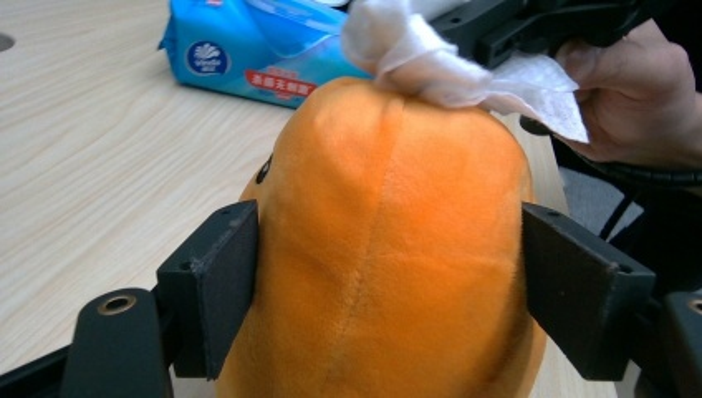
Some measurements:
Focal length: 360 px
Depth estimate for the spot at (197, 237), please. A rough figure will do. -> about 7 cm
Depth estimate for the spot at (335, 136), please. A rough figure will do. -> about 8 cm
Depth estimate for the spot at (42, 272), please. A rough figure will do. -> about 17 cm
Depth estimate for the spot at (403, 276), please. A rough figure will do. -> about 7 cm
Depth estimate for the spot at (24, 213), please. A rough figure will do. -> about 19 cm
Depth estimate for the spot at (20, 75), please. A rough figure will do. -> about 28 cm
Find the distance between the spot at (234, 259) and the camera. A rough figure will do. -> about 8 cm
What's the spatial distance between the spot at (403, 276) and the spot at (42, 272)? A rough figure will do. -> about 19 cm
